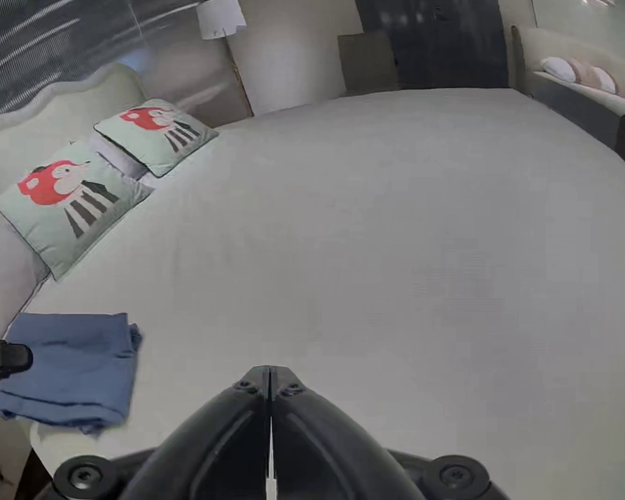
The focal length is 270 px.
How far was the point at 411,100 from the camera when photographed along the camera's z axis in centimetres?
85.8

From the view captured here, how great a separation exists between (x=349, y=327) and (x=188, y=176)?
71.7cm

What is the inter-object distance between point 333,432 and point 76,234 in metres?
0.779

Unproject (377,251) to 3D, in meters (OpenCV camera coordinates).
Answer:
(0.078, 0.002, 0.317)

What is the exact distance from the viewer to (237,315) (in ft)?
0.946

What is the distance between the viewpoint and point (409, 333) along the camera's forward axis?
0.749 ft

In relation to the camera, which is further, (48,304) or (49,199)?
(49,199)

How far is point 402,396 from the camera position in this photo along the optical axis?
7.36 inches

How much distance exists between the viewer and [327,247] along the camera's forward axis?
343 millimetres

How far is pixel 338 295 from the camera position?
280 mm

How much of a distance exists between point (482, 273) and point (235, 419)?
0.282 metres

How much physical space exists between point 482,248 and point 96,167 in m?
0.970

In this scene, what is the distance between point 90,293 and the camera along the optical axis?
1.289 feet

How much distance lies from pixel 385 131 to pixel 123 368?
0.722 metres

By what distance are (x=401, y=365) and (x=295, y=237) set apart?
8.89 inches

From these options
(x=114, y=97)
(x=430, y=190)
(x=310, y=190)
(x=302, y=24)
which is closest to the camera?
(x=430, y=190)

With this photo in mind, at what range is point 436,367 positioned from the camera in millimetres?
197

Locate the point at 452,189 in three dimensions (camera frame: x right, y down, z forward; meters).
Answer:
(0.222, -0.095, 0.378)

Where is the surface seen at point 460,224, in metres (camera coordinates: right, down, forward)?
(0.195, -0.033, 0.317)

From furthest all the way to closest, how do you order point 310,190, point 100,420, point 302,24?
1. point 302,24
2. point 310,190
3. point 100,420

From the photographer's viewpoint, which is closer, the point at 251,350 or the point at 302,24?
the point at 251,350

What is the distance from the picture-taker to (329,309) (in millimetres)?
269

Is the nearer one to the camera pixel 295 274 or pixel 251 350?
pixel 251 350
